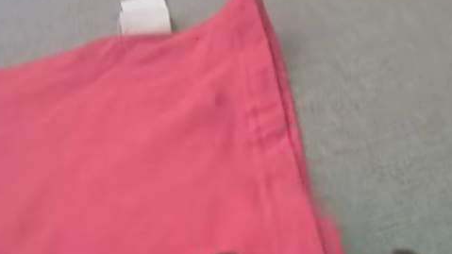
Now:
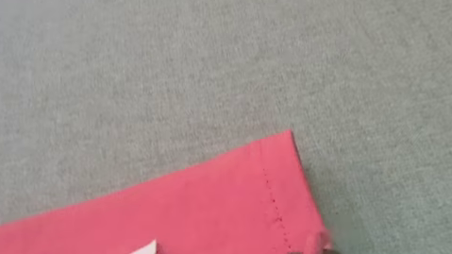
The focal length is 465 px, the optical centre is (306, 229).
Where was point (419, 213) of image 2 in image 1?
[349, 42]
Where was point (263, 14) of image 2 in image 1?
out of view
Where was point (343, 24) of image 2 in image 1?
out of view
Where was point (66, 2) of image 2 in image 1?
out of view
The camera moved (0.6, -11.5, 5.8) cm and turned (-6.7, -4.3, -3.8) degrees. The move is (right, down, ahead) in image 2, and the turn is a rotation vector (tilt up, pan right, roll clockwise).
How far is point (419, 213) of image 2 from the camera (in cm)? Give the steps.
Match in image 1: (349, 42)
Lens distortion: small
Corrected for the turn = (349, 42) rotated by (6.7, 4.3, 3.8) degrees = (403, -22)
Disparity in y = -22 - 213 = -235 px
Pixels from centre = -22 - 229 = -251 px
Depth = (focal length × move down - pixels from centre × move ahead) / disparity = (465 × (-11.5) - (-251) × 5.8) / (-235) = (-5347.5 - (-1455.8)) / (-235) = -3891.7 / (-235) = 16.6 cm
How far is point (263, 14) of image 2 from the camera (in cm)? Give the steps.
Match in image 1: out of view, so can't triangulate
Depth ≈ 22.8 cm
